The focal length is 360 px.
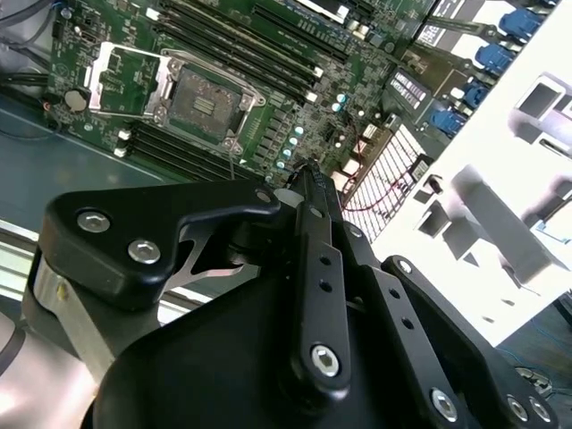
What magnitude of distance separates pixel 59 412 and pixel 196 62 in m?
0.396

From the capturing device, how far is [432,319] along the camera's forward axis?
102mm

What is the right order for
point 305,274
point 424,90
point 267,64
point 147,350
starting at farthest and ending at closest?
point 267,64 > point 424,90 > point 305,274 > point 147,350

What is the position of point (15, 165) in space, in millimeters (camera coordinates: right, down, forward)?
(-225, -38, 292)

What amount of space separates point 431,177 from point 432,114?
0.153ft

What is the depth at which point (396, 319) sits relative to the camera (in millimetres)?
84

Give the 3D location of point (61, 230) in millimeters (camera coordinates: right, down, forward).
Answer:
(-46, 4, 73)

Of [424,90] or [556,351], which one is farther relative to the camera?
[556,351]

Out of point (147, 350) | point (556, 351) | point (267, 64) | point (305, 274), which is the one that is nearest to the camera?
point (147, 350)

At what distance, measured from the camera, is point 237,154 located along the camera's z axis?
363 millimetres

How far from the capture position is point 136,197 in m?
0.090

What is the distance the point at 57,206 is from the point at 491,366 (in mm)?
108

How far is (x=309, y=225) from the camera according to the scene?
115mm

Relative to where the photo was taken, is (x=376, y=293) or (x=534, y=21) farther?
(x=534, y=21)

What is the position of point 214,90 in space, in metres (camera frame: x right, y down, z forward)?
(-0.066, -0.113, 0.331)

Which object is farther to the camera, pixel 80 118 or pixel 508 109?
pixel 80 118

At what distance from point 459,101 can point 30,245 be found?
30.4 centimetres

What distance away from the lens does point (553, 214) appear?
38.9 centimetres

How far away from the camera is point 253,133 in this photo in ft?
1.156

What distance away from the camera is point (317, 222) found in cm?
12.1

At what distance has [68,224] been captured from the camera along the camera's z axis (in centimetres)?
7.4

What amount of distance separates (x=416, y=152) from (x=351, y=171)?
8.7cm

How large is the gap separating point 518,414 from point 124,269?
0.290ft
